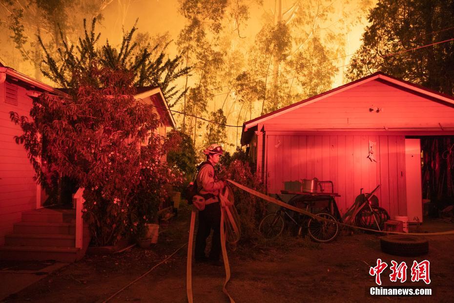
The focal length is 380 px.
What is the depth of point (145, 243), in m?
8.14
